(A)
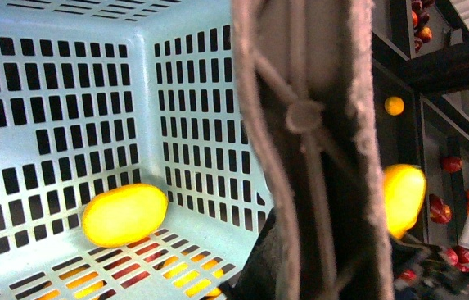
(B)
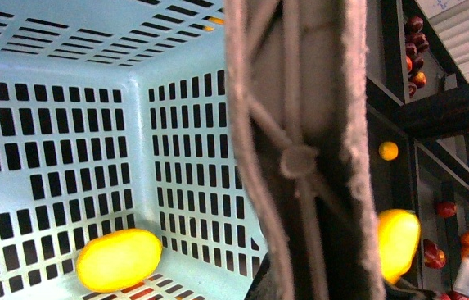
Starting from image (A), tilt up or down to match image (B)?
Up.
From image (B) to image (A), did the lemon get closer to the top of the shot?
Yes.
